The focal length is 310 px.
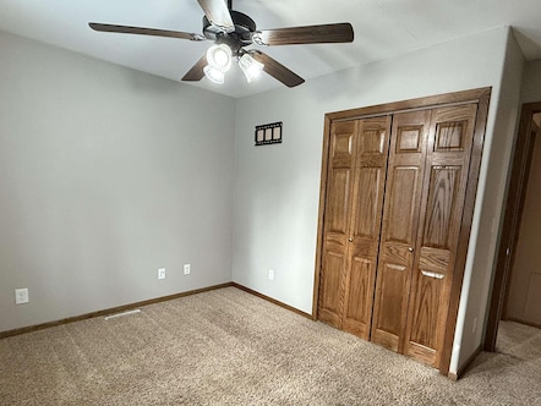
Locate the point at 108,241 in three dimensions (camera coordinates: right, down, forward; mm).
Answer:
(-1604, 411, 3203)

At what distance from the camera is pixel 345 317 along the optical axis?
287 centimetres

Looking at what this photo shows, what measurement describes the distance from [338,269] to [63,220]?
2574 mm

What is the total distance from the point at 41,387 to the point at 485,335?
347 cm

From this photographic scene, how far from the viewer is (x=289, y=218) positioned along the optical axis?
136 inches

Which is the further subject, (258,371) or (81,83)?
(81,83)

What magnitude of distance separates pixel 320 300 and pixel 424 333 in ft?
3.50

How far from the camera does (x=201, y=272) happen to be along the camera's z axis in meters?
3.94

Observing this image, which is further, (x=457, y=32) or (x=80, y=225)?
(x=80, y=225)

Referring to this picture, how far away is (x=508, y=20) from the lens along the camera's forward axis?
195 cm

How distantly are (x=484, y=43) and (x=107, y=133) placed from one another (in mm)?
3161

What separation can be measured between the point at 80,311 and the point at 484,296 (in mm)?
3690

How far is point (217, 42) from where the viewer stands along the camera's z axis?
1857mm

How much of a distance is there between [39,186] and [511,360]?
426cm

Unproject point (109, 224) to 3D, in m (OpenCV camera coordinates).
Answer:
(-1.58, 0.24, 3.20)

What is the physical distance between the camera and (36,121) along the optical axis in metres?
2.80

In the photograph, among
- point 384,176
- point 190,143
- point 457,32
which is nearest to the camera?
point 457,32

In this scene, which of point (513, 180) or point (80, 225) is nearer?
point (513, 180)

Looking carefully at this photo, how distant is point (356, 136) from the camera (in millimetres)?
2821

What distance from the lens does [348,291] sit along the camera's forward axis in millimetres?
2866

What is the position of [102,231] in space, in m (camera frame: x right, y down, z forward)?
(-1.64, 0.31, 3.16)

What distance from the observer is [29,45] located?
2.78m

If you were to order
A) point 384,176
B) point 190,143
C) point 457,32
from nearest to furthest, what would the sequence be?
point 457,32
point 384,176
point 190,143
